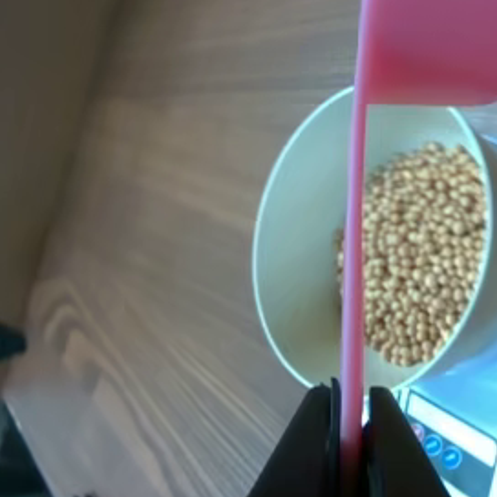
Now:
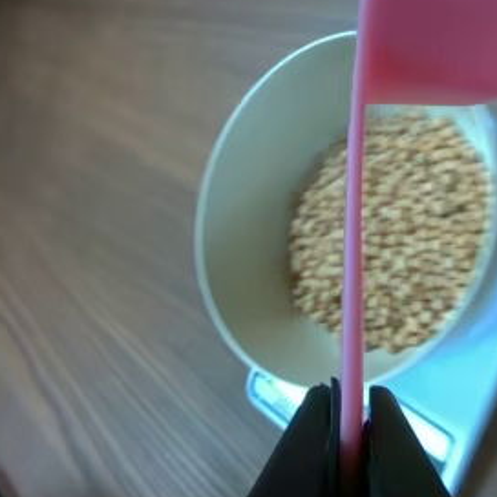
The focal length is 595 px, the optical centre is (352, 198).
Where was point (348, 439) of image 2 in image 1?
on the gripper
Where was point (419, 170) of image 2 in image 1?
[439, 197]
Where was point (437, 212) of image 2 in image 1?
[458, 232]
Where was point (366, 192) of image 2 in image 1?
[395, 222]
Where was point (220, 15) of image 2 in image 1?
[270, 83]
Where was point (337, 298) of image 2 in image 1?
[380, 320]
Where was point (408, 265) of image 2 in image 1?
[436, 283]
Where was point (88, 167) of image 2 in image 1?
[170, 231]
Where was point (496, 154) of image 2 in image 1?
[487, 171]
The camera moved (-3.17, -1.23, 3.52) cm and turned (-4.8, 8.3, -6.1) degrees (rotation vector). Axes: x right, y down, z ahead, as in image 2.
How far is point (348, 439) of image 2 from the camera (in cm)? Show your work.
In image 1: it moves with the camera, so can't triangulate
Estimated depth ≈ 7.7 cm
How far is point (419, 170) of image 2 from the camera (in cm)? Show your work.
In image 1: (439, 197)
Lens distortion: small
With the camera's turn undone = (439, 197) rotated by (4.8, -8.3, 6.1) degrees = (355, 152)
Disparity in x = 355 − 419 = -64 px
Pixels from centre = 355 − 352 = 3 px
Depth = (focal length × move right − pixels from centre × move ahead) / disparity = (595 × (-3.17) − 3 × 3.52) / (-64) = (-1886.15 − 10.56) / (-64) = -1896.71 / (-64) = 29.6 cm
